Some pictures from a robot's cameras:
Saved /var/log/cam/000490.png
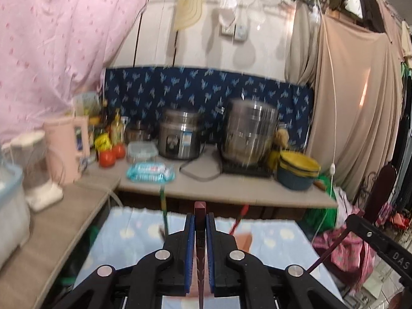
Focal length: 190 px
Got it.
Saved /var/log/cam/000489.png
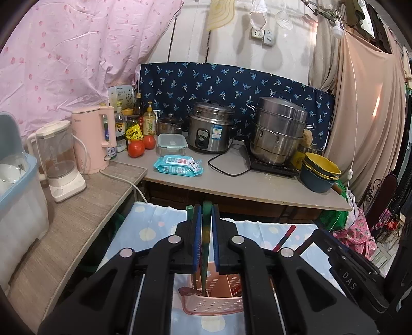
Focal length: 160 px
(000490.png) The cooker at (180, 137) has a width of 219 mm.
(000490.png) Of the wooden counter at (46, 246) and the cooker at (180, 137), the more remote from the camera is the cooker.
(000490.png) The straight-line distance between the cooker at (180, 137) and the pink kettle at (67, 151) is 551 mm.
